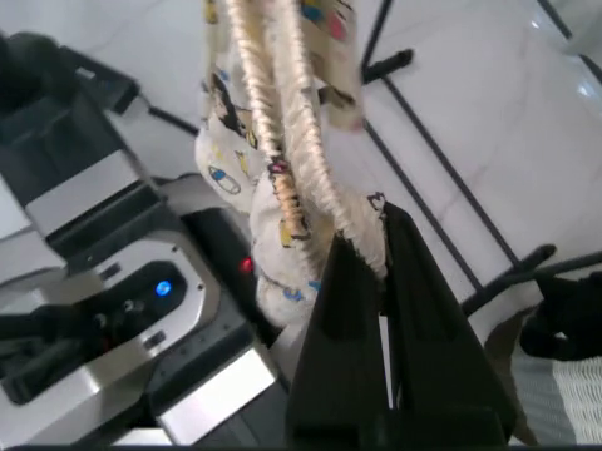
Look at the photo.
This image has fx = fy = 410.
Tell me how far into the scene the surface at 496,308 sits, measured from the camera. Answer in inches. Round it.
Roughly 42 in.

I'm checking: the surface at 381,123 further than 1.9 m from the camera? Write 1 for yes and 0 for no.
0

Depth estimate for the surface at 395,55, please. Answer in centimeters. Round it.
Roughly 120 cm.

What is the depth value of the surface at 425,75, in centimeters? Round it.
Roughly 124 cm.

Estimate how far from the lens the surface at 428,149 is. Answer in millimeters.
Roughly 1173 mm.

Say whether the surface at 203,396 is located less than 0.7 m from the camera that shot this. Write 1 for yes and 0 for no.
1

